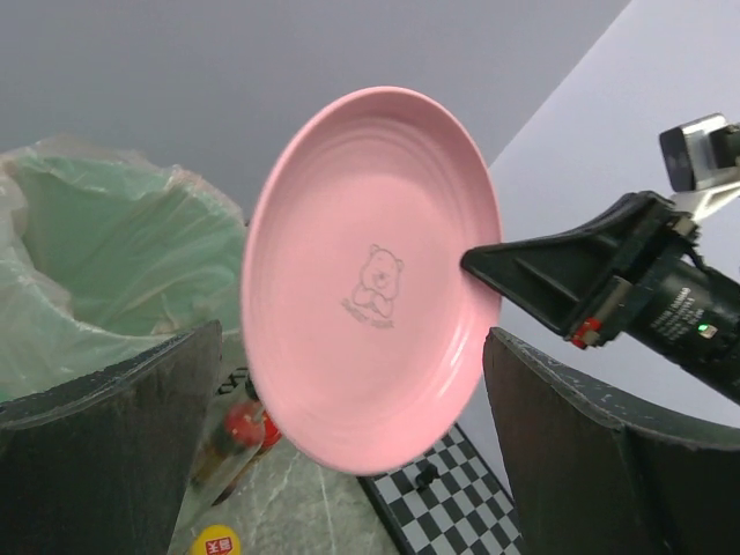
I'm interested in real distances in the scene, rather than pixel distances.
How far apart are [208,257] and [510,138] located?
725mm

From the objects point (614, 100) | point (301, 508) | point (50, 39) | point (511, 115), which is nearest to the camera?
point (50, 39)

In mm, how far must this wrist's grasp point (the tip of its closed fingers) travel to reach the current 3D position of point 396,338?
121

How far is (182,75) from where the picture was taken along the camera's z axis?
1.756 ft

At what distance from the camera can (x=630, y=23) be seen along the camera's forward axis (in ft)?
2.704

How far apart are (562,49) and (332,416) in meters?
0.876

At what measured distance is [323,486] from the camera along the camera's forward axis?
2.052 ft

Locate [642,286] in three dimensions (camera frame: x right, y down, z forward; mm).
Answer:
(157, 3, 256)

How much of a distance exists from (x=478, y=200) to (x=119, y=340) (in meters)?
0.246

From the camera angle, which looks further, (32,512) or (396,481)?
(396,481)

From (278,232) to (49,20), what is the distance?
1.390 ft

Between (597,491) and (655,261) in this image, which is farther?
(655,261)

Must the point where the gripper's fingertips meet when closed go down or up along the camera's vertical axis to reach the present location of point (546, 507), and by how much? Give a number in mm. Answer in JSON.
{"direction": "down", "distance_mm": 30}

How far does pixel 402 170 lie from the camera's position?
0.261 metres

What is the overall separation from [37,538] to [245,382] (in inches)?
11.41

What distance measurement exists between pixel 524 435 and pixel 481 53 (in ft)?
2.552

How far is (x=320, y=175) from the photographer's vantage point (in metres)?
0.215

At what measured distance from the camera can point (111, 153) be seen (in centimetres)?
41.3

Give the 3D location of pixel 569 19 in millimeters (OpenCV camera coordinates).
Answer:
(354, -460, 788)

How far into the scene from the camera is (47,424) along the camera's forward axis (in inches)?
2.77

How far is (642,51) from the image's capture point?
809 millimetres

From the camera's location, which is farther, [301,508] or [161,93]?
[301,508]

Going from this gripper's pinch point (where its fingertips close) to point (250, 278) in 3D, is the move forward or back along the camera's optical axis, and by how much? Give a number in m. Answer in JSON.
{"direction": "forward", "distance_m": 0.023}

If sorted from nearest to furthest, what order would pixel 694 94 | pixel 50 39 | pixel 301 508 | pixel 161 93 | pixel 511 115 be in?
pixel 50 39, pixel 161 93, pixel 301 508, pixel 694 94, pixel 511 115

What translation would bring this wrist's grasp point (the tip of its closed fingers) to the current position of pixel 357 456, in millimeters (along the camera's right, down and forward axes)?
(1, 70, 76)

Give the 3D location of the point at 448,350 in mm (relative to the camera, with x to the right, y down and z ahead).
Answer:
(52, 46, 297)

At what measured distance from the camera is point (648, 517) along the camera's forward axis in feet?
0.203
